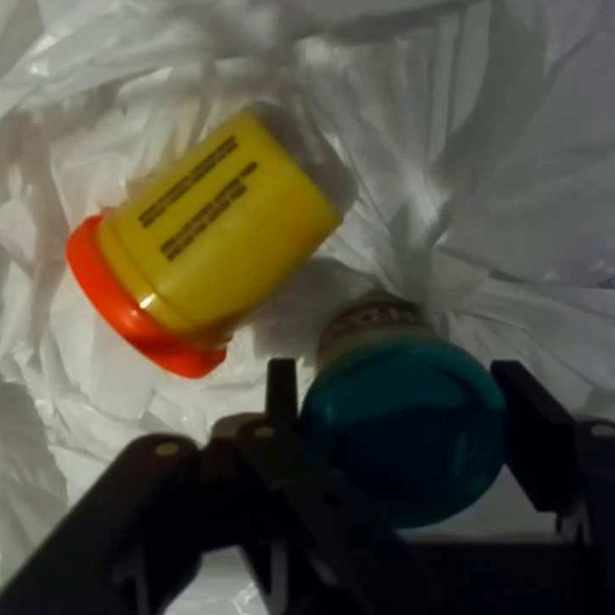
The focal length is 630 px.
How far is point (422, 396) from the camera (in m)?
0.146
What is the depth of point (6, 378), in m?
0.189
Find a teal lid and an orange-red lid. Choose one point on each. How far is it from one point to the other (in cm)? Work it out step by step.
Teal lid: at (401, 419), depth: about 14.6 cm
Orange-red lid: at (185, 360), depth: about 15.1 cm
Difference in the image plane: about 5.3 cm
Depth difference = 15.1 - 14.6 = 0.5 cm
Distance = sqrt(difference in the image plane^2 + depth difference^2) = sqrt(5.3^2 + 0.5^2) = 5.3 cm
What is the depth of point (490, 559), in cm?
9.2
